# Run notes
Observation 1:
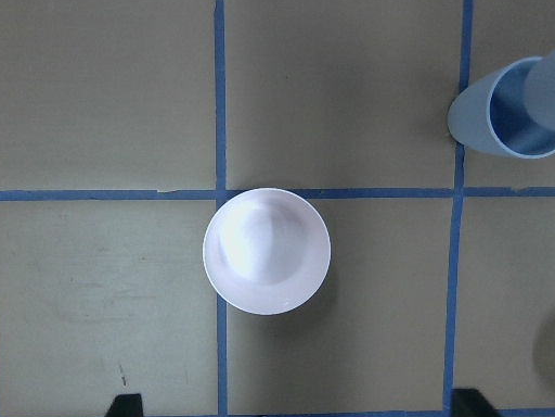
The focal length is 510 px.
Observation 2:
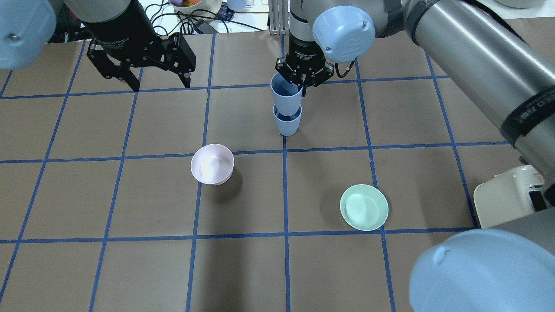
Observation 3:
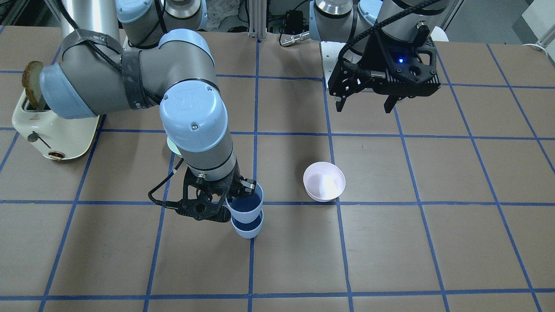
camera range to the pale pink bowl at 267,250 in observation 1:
51.3 centimetres
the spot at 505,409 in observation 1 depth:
55.6 centimetres
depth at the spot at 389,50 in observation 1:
49.5 centimetres
